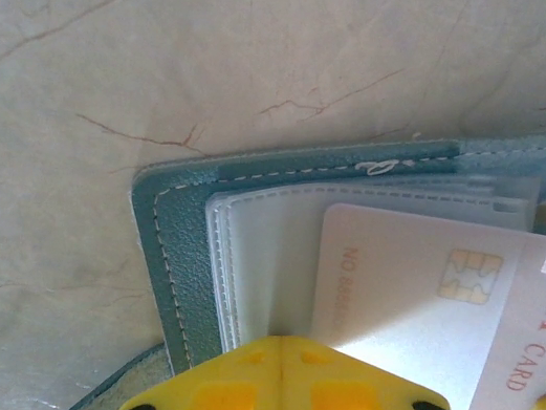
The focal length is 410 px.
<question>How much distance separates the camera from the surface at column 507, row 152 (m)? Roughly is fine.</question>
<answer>Approximately 0.08 meters.</answer>
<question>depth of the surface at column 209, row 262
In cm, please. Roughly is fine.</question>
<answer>Approximately 8 centimeters.</answer>
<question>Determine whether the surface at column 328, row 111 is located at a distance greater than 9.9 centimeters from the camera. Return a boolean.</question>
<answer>False</answer>
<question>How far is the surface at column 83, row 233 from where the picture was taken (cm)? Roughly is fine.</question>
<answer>Approximately 7 centimeters.</answer>
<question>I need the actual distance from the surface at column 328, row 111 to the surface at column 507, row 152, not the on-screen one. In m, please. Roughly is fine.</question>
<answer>Approximately 0.03 meters.</answer>
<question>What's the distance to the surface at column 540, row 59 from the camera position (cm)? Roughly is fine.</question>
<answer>Approximately 8 centimeters.</answer>
